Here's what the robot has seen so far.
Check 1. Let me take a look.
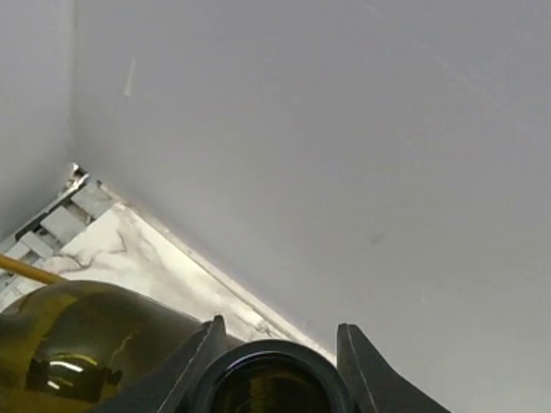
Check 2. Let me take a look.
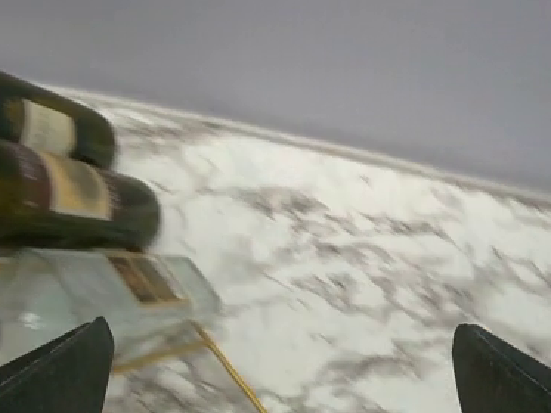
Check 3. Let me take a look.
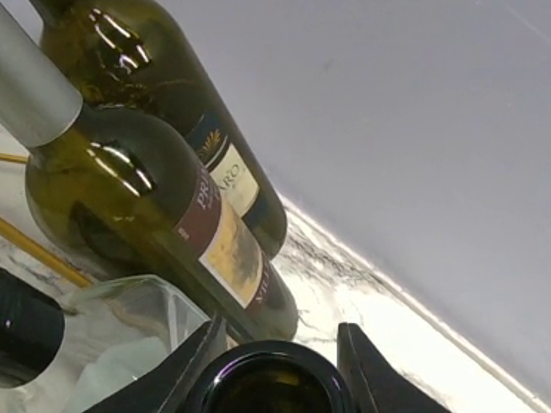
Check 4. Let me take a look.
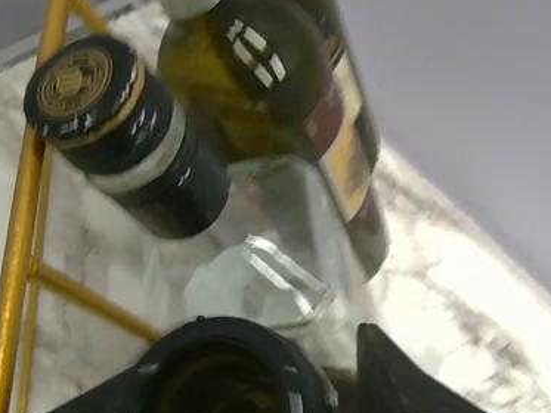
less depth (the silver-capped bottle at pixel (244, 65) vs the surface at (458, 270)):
The silver-capped bottle at pixel (244, 65)
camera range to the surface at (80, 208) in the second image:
398 mm
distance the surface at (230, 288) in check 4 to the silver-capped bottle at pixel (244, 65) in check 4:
103 mm
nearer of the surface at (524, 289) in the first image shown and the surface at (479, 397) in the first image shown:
The surface at (524, 289) in the first image shown
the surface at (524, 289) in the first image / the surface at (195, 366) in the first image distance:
226 mm
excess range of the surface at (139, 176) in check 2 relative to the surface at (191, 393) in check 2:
97 mm
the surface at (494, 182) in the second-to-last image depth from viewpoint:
436 mm
